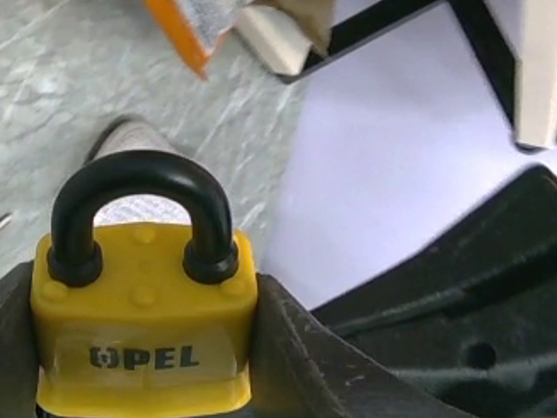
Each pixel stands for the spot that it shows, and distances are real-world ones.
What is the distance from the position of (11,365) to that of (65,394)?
28 mm

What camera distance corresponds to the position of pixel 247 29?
49.2 cm

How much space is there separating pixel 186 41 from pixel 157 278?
26.6cm

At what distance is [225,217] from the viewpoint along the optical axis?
12.1 cm

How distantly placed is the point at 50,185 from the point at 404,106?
0.410m

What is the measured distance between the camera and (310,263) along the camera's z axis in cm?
76.6

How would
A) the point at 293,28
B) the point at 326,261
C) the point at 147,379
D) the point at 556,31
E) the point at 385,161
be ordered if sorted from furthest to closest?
the point at 326,261 > the point at 385,161 > the point at 293,28 > the point at 556,31 > the point at 147,379

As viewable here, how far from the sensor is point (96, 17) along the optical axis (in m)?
0.376

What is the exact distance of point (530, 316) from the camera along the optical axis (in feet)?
0.574

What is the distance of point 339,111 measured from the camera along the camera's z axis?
0.720 meters

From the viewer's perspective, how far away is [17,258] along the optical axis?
386 millimetres

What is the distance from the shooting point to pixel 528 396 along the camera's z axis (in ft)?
0.594

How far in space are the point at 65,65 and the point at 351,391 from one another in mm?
328

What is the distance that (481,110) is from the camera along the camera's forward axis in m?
0.663

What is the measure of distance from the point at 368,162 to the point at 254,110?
0.567 ft

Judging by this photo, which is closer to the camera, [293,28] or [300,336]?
[300,336]

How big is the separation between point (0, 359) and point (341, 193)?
25.50 inches

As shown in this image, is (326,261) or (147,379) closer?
(147,379)

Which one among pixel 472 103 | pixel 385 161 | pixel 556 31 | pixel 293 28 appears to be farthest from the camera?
pixel 385 161

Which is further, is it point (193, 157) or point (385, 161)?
point (385, 161)

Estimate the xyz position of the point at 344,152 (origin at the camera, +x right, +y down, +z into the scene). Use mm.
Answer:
(68, -60, 726)

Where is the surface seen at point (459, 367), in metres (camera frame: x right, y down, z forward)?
(0.044, 0.039, 0.171)

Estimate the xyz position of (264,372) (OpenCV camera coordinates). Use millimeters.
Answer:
(-3, 30, 123)
